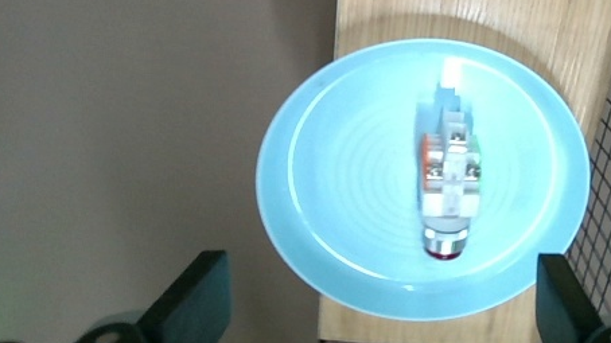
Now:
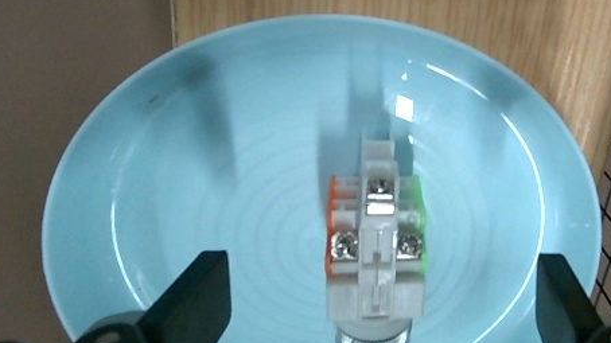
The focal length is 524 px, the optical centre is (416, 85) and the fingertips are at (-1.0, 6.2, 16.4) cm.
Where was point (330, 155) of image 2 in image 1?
[422, 121]
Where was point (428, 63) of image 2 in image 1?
[485, 69]
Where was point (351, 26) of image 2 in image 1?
[440, 46]
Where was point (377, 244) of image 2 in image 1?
[455, 170]
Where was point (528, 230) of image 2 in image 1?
[544, 177]
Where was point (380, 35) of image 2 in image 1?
[456, 51]
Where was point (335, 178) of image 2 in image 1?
[426, 134]
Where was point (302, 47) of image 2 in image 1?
[411, 58]
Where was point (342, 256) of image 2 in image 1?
[433, 176]
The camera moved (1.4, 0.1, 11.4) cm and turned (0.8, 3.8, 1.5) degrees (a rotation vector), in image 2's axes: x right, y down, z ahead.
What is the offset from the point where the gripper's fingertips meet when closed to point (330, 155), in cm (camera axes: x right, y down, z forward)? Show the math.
Match in image 1: (422, 121)
Lens distortion: small
Corrected for the turn = (422, 121) rotated by (-0.8, -3.8, -1.5) degrees = (388, 129)
Parallax in x = 388 - 330 = 58 px
Pixels from centre = 388 - 416 = -28 px
Depth = (focal length * move right - pixels from centre * move ahead) / parallax = (524 * 1.4 - (-28) * 11.4) / 58 = (733.6 - (-319.2)) / 58 = 1052.8 / 58 = 18.2 cm
Right of the camera = (x - centre x) * depth / focal length = (330 - 416) * 18.2 / 524 = -3.0 cm
Down from the camera = (y - centre y) * depth / focal length = (155 - 85) * 18.2 / 524 = 2.4 cm
Offset = (right, down, depth) - fingertips = (-3.0, 2.4, 18.2) - (-1.0, 6.2, 16.4) = (-2.0, -3.8, 1.8) cm
If I closed now, would that point be between the fingertips? no
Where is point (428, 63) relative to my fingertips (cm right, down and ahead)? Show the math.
Match in image 1: (485, 69)
Lens distortion: small
Corrected for the turn = (485, 69) rotated by (-0.8, -3.8, -1.5) degrees = (450, 75)
Parallax in x = 450 - 428 = 22 px
Pixels from centre = 450 - 416 = 34 px
Depth = (focal length * move right - pixels from centre * move ahead) / parallax = (524 * 1.4 - 34 * 11.4) / 22 = (733.6 - 387.6) / 22 = 346 / 22 = 15.7 cm
Right of the camera = (x - centre x) * depth / focal length = (428 - 416) * 15.7 / 524 = 0.4 cm
Down from the camera = (y - centre y) * depth / focal length = (63 - 85) * 15.7 / 524 = -0.7 cm
Offset = (right, down, depth) - fingertips = (0.4, -0.7, 15.7) - (-1.0, 6.2, 16.4) = (1.4, -6.9, -0.7) cm
If I closed now, would that point be between the fingertips? no
